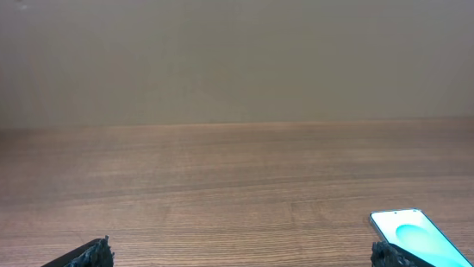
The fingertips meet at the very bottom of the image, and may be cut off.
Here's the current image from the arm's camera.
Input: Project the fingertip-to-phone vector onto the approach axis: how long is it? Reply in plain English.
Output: Along where the gripper points, the separation between its tips and the phone is 19.1 cm.
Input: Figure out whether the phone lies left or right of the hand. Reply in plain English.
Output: Relative to the end effector, the phone falls on the right.
